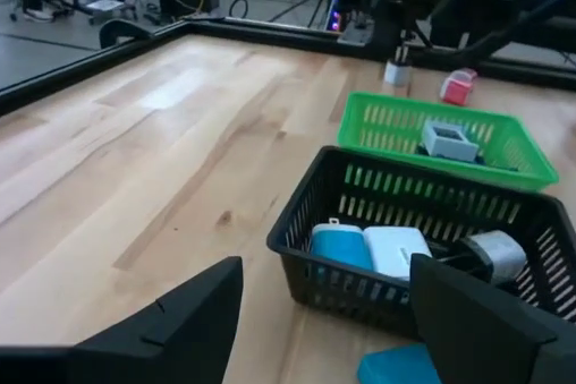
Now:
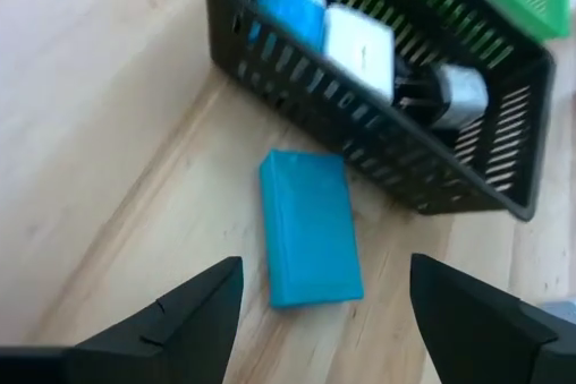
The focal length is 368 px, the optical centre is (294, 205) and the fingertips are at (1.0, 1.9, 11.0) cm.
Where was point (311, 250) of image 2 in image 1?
out of view
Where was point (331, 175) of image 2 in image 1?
[419, 360]
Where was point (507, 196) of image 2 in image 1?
out of view
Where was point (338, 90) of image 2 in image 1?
[396, 292]
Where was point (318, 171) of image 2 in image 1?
[406, 361]
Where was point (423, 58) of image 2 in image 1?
[452, 236]
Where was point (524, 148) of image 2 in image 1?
out of view
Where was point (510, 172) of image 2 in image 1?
out of view
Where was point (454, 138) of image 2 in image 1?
[515, 288]
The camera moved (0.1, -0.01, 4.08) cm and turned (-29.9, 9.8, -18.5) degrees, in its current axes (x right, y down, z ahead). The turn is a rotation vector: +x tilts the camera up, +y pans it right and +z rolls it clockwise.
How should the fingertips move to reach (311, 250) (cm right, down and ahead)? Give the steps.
Same point in image 1: out of view, so can't triangulate
Depth by eye ≈ 14.0 cm
Right of the camera = (x − centre x) × depth ÷ focal length = (311 − 294) × 14.0 ÷ 368 = 0.6 cm
Down from the camera = (y − centre y) × depth ÷ focal length = (250 − 205) × 14.0 ÷ 368 = 1.7 cm
From the fingertips = (right, down, depth) − fingertips = (0.6, 1.7, 14.0) − (1.0, 1.9, 11.0) = (-0.4, -0.2, 3.0) cm
Between the fingers? no
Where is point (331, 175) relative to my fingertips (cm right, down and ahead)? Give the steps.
Same point in image 1: (419, 360)
Lens distortion: small
Without the rotation = (419, 360) rotated by (29.9, -9.8, 18.5) degrees = (325, 178)
Shift in x = 325 − 331 = -6 px, too small to triangulate
Depth by eye ≈ 15.5 cm
Right of the camera = (x − centre x) × depth ÷ focal length = (331 − 294) × 15.5 ÷ 368 = 1.6 cm
Down from the camera = (y − centre y) × depth ÷ focal length = (175 − 205) × 15.5 ÷ 368 = -1.3 cm
From the fingertips = (right, down, depth) − fingertips = (1.6, -1.3, 15.5) − (1.0, 1.9, 11.0) = (0.6, -3.2, 4.5) cm
Between the fingers? no
